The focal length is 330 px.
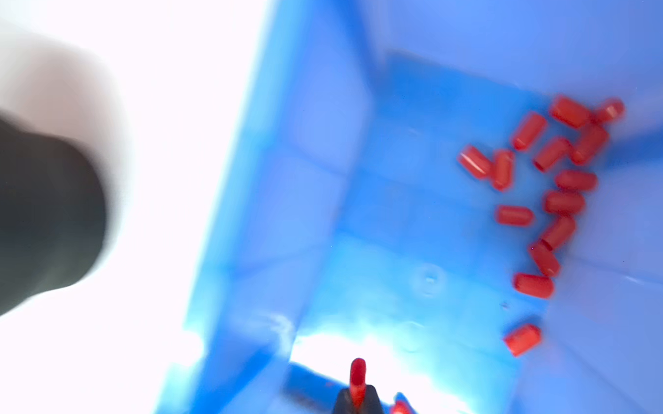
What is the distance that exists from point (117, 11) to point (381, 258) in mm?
239

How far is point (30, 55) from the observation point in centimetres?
26.0

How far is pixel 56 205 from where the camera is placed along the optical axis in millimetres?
196

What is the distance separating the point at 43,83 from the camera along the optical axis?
0.840 ft

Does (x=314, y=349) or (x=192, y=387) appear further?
(x=314, y=349)

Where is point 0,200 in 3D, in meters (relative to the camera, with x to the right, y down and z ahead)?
(-0.160, -0.003, 0.177)

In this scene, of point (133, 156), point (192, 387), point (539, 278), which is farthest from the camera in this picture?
point (133, 156)

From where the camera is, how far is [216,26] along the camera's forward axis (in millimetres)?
226

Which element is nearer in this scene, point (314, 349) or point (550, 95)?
point (550, 95)

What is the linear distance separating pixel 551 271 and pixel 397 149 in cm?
10.4

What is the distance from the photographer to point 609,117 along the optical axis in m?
0.154

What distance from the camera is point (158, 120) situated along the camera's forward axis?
23.4cm

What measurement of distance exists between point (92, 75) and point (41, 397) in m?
0.216

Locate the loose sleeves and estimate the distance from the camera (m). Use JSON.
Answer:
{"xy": [565, 201], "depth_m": 0.161}

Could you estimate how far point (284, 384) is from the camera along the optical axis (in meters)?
0.202

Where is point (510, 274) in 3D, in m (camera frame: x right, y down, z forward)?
(0.100, 0.035, 0.174)

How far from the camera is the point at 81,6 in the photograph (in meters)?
0.251

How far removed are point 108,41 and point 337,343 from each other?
24.5cm
